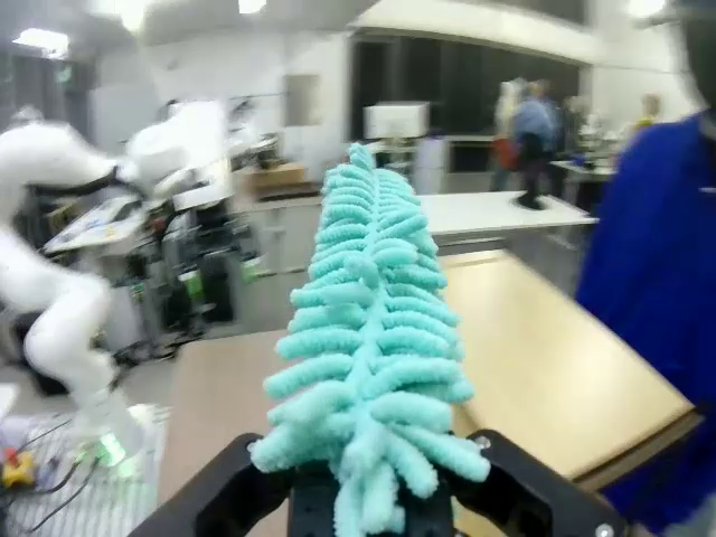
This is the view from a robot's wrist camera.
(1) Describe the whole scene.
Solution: A fluffy item in a light blue-green colour stands up in front of the camera, with black gripper parts at the bottom edge. Behind it is a workshop or lab with tabletops, a white robot arm on the left and blue fabric on the right. Further back there are cluttered benches, dark windows and what look like people.
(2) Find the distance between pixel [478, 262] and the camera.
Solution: 0.55 m
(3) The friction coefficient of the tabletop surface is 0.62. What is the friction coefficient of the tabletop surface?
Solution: The friction coefficient of the tabletop surface is 0.62.
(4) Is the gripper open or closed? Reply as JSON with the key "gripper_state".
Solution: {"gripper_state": "closed"}
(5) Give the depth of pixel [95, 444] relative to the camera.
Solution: 0.71 m
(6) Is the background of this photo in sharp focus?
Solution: No, the background is blurry.
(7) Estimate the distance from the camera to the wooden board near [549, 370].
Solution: 0.33 m
